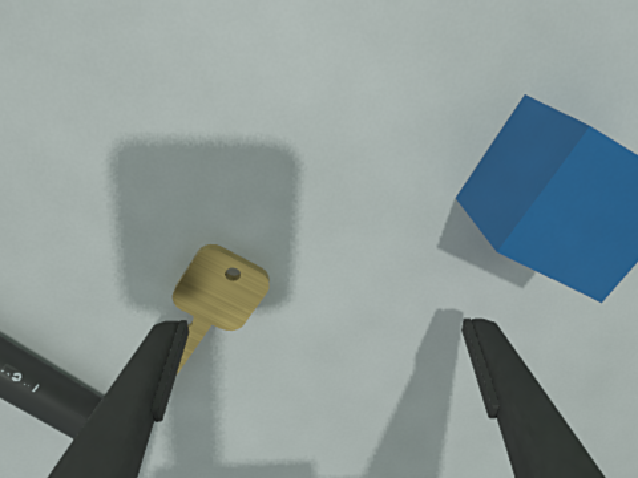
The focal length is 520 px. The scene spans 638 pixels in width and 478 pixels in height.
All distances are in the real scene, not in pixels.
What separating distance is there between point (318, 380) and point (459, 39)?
100 mm

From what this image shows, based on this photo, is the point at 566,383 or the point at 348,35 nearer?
the point at 348,35

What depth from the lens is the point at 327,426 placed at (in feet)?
0.533

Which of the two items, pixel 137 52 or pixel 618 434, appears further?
pixel 618 434

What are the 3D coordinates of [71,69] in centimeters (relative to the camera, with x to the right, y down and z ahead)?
(-5.2, -3.6, 11.1)

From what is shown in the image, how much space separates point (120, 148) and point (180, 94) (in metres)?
0.019

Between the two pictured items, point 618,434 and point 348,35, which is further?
point 618,434

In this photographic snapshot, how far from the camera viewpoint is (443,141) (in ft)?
0.404

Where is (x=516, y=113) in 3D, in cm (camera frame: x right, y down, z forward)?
(4.6, -2.9, 11.9)

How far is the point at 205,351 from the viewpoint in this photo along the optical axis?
147 millimetres

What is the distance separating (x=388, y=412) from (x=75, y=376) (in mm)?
92

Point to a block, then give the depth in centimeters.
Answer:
(569, 199), 10.0 centimeters

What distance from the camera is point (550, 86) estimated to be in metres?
0.119

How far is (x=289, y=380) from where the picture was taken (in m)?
0.153

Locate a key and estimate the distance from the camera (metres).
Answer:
[218,292], 0.135 metres

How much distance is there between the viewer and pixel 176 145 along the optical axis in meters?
0.120

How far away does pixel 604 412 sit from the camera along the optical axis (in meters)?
0.167

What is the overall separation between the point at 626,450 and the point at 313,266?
5.22 inches

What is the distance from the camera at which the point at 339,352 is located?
0.150m
